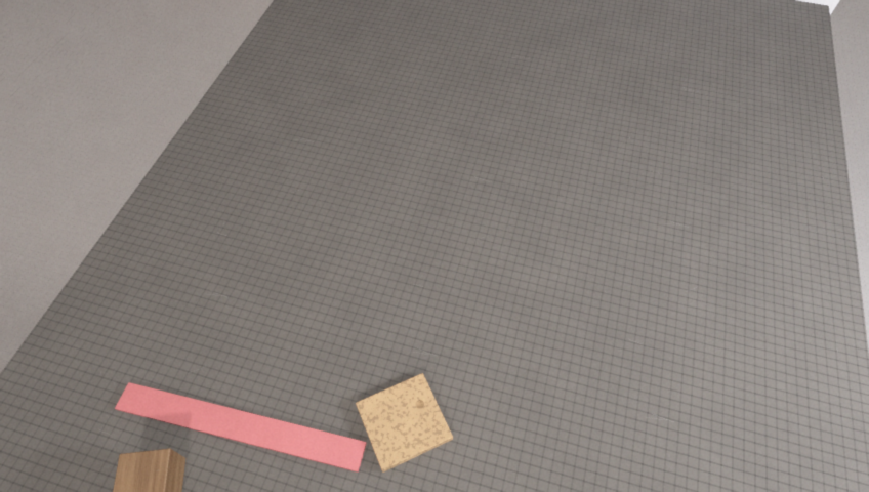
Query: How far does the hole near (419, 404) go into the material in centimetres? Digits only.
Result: 0.4
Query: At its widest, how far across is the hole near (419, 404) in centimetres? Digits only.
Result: 1.0
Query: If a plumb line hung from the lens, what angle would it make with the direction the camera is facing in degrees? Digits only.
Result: 33
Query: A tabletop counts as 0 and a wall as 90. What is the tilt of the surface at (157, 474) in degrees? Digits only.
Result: 0
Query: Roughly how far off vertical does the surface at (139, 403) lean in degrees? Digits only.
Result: 90
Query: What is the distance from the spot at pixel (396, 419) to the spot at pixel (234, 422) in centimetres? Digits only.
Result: 18.0
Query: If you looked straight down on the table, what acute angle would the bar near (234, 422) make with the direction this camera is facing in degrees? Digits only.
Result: 76
